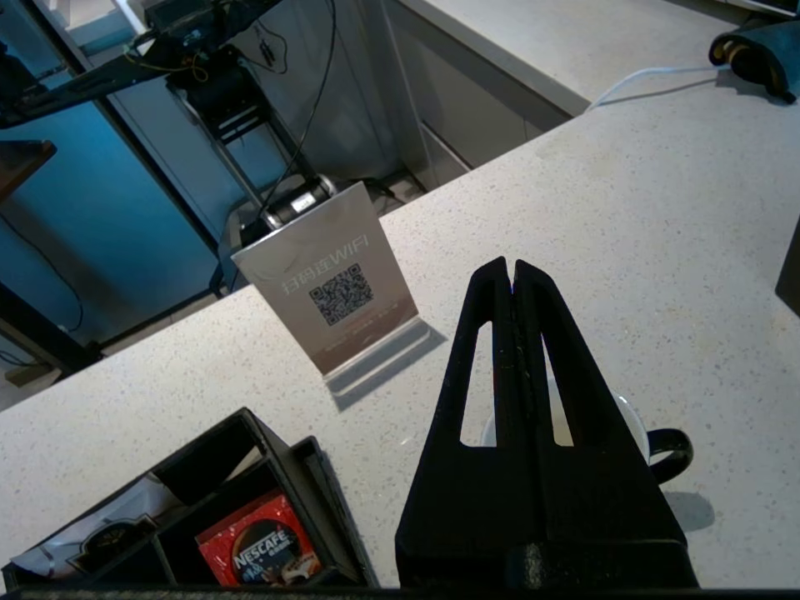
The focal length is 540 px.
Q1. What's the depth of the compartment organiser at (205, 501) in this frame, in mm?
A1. The compartment organiser at (205, 501) sits about 331 millimeters away.

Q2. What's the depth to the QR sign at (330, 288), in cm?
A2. Roughly 41.3 centimeters from the viewpoint.

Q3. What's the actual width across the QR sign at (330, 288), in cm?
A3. 4.4 centimeters

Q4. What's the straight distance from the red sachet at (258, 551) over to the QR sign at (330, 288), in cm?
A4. That's roughly 18.6 centimeters.

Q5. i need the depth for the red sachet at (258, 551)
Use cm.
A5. 34.1 centimeters, roughly.

